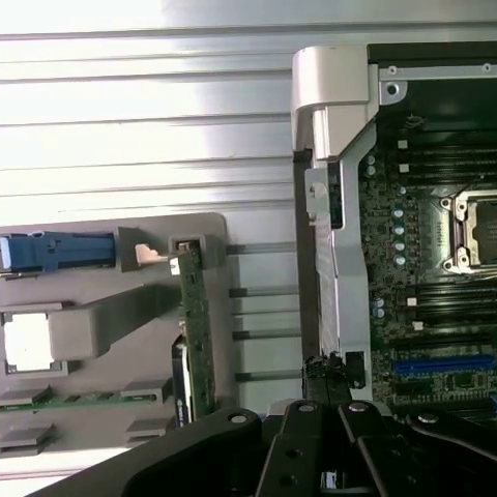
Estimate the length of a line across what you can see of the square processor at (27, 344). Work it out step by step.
True size: about 5.2 cm
Edges: (25, 312), (30, 371)
Size in the image = sqrt((30 - 25)^2 + (371 - 312)^2) = 59 px
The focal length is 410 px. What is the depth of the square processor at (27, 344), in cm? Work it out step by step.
Depth = focal length * true size / size in the image = 410 * 5.2 / 59 = 36.1 cm
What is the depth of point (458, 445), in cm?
9.1
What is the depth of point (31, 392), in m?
0.356
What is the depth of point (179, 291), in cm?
37.1
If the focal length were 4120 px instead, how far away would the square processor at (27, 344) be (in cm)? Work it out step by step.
Depth = focal length * true size / size in the image = 4120 * 5.2 / 59 = 363.1 cm
